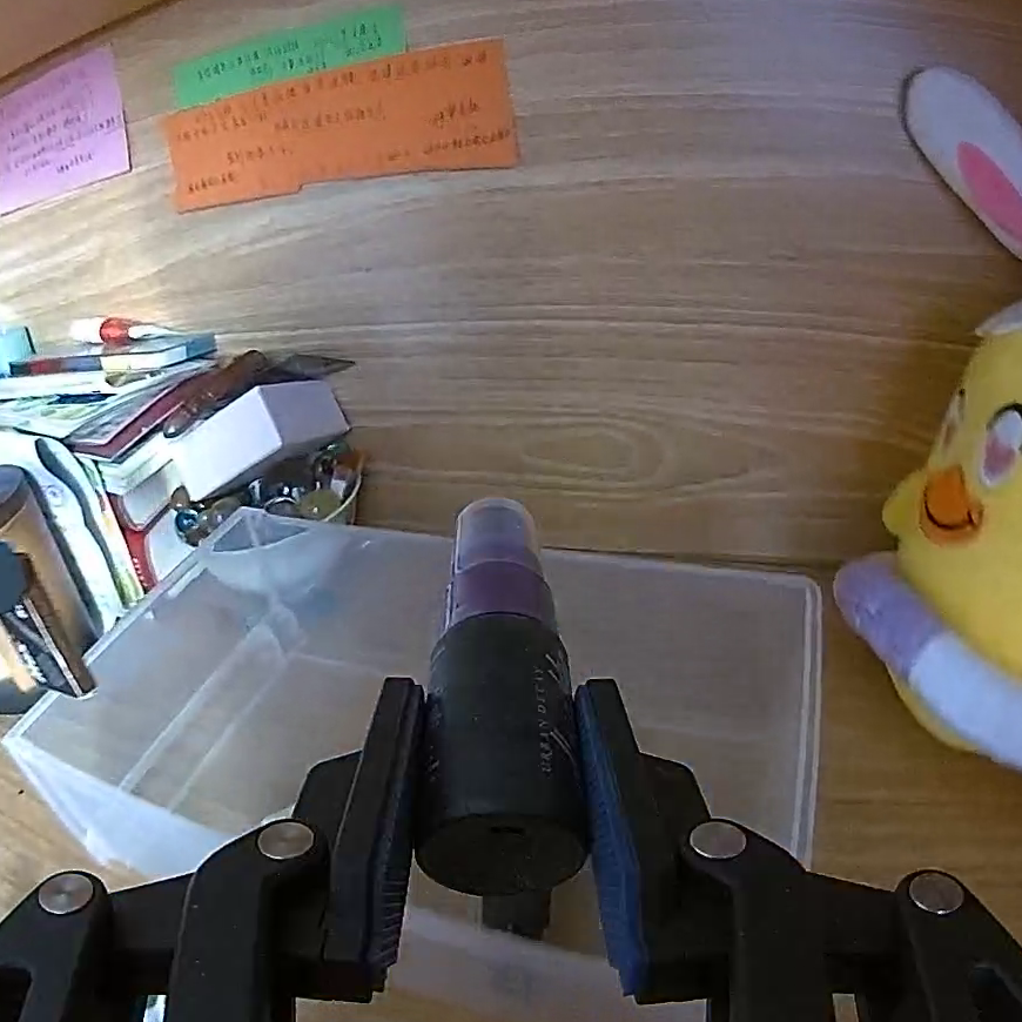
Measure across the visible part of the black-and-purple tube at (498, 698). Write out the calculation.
True span ≈ 2.2 cm
Edge pixels: (428, 698), (571, 698)
Apparent span = 571 − 428 = 143 px
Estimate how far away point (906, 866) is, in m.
0.214
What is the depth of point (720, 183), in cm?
28.9
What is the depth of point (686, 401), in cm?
35.1
